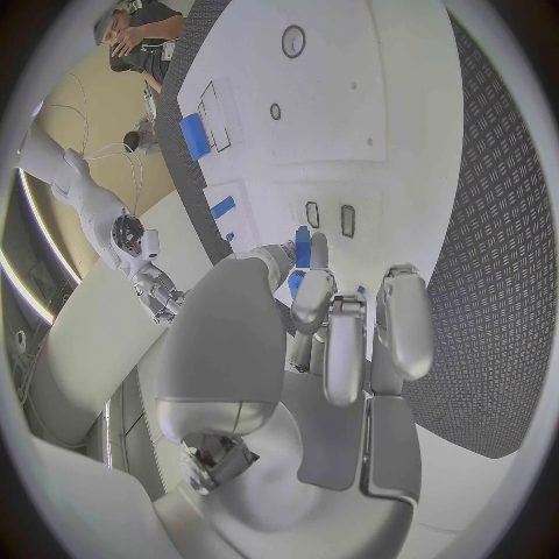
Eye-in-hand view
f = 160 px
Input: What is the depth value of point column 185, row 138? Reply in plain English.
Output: Along the camera's viewing axis, point column 185, row 138 is 0.184 m out.
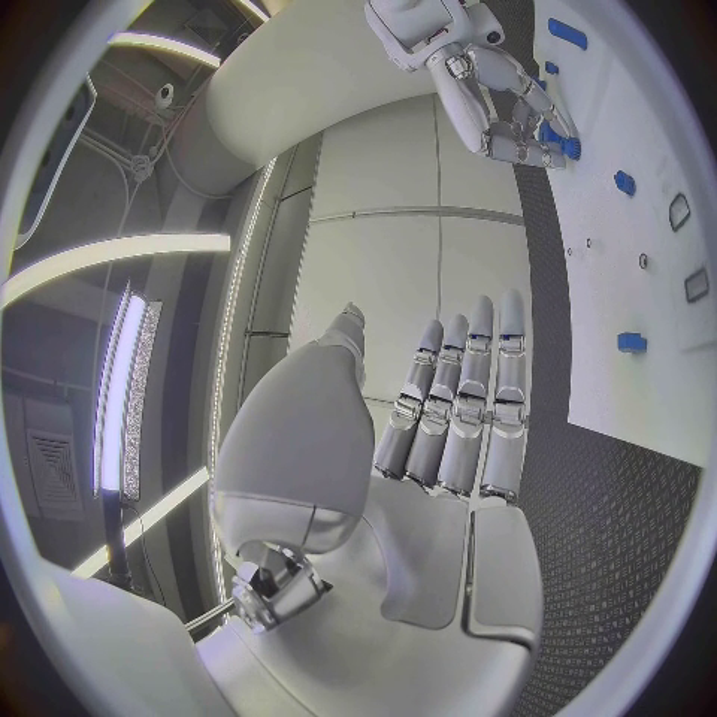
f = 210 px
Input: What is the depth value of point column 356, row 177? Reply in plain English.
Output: Along the camera's viewing axis, point column 356, row 177 is 1.054 m out.
